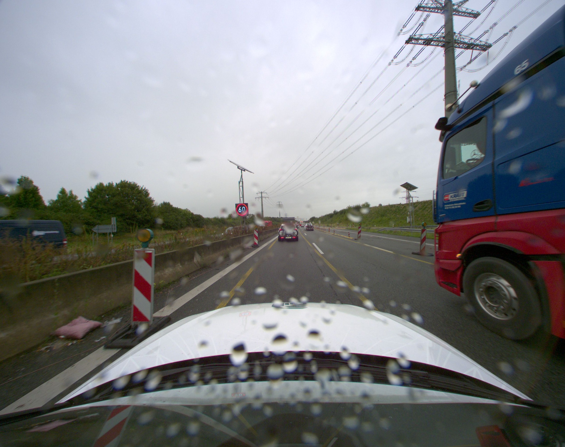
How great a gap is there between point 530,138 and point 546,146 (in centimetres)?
22

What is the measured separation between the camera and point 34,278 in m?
3.44

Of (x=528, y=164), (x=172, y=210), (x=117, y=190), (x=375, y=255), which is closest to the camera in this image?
(x=528, y=164)

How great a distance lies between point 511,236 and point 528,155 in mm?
956

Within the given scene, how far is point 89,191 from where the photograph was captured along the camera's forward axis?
42503 millimetres

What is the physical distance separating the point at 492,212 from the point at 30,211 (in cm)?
5455

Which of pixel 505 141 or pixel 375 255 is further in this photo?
pixel 375 255

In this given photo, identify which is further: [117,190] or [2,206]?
[117,190]

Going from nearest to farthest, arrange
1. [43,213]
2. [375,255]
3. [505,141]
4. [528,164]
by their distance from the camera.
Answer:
1. [528,164]
2. [505,141]
3. [375,255]
4. [43,213]

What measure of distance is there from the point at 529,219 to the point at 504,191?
1.51 feet

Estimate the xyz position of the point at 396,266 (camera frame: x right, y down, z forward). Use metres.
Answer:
(3.67, 1.47, 7.08)

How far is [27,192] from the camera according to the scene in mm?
35202

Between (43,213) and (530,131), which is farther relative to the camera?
(43,213)

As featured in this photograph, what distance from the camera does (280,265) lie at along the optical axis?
25.6 feet

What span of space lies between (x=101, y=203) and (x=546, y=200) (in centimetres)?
5650

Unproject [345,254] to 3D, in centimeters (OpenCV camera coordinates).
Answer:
(282, 153, 1013)

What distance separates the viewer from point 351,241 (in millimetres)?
17034

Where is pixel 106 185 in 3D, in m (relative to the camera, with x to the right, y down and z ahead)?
(-37.33, -7.57, 43.78)

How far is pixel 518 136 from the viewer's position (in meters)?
2.50

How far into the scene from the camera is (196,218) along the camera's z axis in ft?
210

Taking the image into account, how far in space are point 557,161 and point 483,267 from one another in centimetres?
153

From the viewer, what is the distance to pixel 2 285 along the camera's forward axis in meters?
2.98

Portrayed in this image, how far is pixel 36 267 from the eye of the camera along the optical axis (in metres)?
3.39
